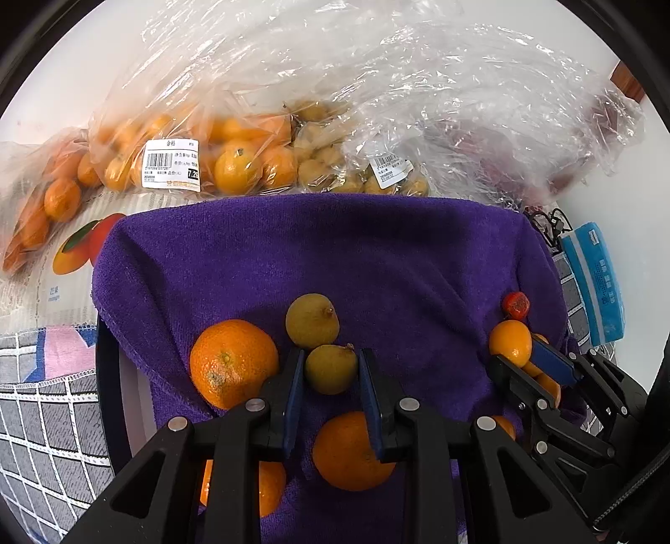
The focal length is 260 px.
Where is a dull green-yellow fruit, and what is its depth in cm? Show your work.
Position in the image: (313, 325)
Edges: (286, 327), (336, 314)
Size in the image = sqrt((336 - 286)**2 + (327 - 314)**2) = 52 px
Real size ~ 2.5 cm
Distance from the camera = focal length * real size / size in the image = 260 * 2.5 / 52 = 12.5 cm
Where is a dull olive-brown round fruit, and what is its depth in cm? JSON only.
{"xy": [331, 367], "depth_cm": 10.8}
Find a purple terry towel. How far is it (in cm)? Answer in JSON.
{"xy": [417, 276], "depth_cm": 16.2}
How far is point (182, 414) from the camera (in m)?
0.102
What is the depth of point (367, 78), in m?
0.135
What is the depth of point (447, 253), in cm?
17.1
